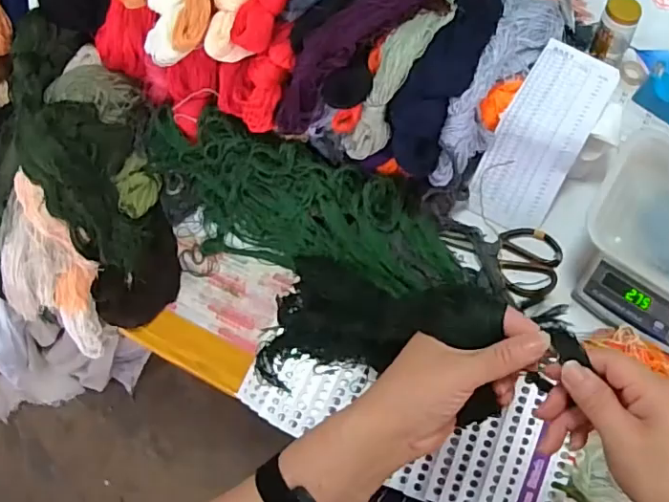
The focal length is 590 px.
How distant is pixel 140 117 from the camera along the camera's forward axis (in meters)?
0.87

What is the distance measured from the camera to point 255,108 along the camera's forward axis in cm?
79.1

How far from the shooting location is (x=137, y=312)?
0.84 meters

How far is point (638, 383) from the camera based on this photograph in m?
0.31

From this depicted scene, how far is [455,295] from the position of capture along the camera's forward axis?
1.249 feet

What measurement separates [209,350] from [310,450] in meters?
0.50

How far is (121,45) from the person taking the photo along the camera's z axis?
802 millimetres

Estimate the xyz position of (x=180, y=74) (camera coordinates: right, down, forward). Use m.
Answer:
(-0.224, -0.247, 0.789)

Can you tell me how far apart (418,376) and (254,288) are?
53.1 cm

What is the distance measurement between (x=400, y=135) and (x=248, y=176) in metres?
0.24

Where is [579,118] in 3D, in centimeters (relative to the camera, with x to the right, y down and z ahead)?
(33.2, -19.1, 75.5)

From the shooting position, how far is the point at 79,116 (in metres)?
0.81

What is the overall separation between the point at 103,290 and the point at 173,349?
14.2 centimetres

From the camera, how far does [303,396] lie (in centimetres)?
76.1

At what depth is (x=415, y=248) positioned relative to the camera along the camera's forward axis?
2.693 ft

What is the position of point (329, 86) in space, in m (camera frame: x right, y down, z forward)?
(-0.011, -0.203, 0.715)
